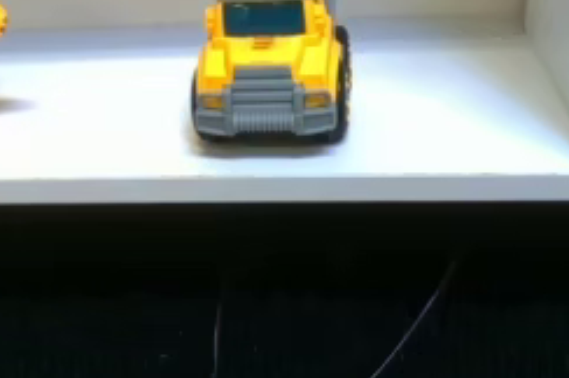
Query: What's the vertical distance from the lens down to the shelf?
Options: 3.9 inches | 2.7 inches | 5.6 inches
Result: 5.6 inches
